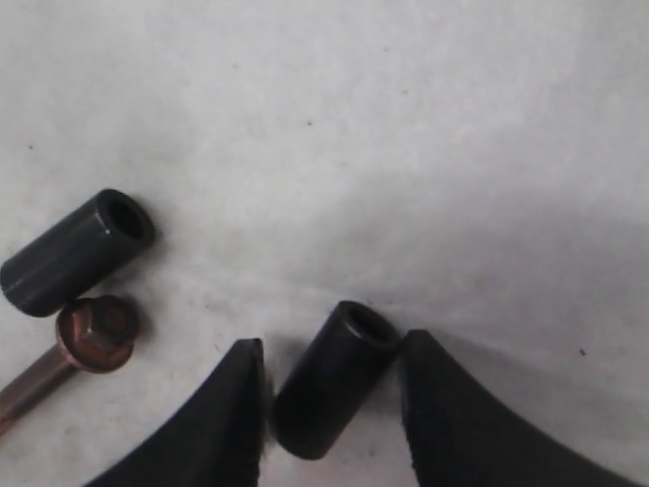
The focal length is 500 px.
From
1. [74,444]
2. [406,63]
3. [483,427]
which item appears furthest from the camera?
[74,444]

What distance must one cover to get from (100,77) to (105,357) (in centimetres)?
6.8

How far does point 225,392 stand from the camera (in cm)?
9.2

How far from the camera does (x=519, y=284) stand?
0.11 meters

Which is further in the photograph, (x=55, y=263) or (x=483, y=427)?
(x=55, y=263)

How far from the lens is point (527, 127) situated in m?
0.11

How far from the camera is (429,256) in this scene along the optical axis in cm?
11.5

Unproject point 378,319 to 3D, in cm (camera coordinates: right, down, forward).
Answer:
(1.2, 2.3, 11.8)

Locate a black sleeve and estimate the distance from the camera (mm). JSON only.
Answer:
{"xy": [331, 381], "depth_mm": 107}

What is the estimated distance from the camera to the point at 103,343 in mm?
117

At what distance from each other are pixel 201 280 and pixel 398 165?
5.7 centimetres

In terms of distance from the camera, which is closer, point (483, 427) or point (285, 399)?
point (483, 427)

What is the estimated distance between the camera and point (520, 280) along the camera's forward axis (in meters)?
0.11

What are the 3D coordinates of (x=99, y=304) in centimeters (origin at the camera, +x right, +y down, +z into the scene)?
(-5.5, 2.0, 12.0)

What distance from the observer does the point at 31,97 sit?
0.13 meters

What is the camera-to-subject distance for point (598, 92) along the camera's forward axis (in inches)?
4.12

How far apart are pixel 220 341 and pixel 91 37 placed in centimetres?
8.1

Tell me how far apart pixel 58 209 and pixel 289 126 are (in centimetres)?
6.5
